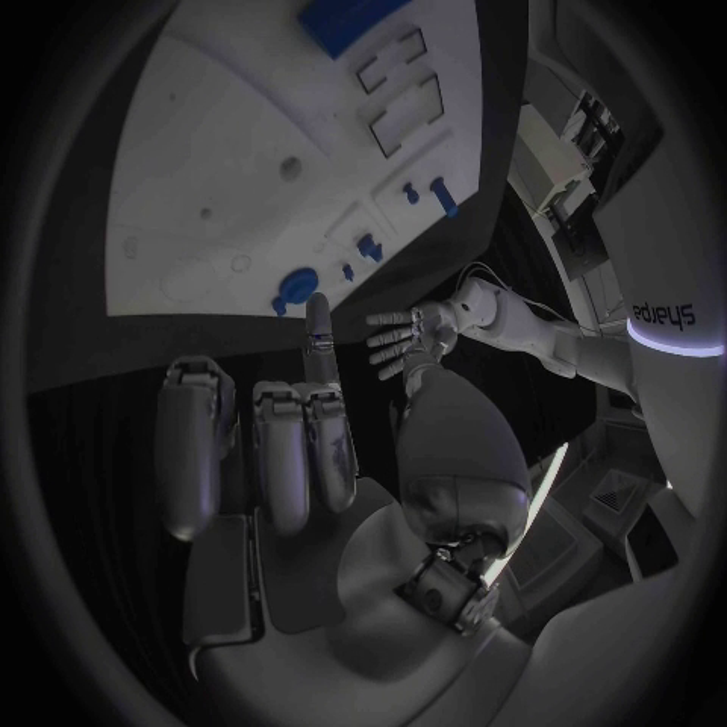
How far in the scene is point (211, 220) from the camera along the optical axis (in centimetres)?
12.3

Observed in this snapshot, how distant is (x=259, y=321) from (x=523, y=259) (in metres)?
1.48

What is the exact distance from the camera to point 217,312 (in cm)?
23.2

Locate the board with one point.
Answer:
[229, 152]

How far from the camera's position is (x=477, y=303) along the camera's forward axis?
0.36 m

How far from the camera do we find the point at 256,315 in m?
0.30

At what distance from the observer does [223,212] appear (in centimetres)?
12.5

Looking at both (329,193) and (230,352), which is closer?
(329,193)

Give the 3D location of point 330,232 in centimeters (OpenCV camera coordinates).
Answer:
(-3.3, -12.7, 22.7)

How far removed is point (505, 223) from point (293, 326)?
1.41 m

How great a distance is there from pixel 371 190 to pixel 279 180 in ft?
0.37

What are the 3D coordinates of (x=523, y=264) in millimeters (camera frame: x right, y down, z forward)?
(1054, -505, 993)

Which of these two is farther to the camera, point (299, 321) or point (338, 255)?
point (299, 321)

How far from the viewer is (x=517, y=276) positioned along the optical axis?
101.2 centimetres

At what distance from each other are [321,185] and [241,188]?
3.03 inches

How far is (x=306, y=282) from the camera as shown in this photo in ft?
0.88

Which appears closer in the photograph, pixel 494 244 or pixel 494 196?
pixel 494 196

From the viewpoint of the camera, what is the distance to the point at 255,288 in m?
0.24
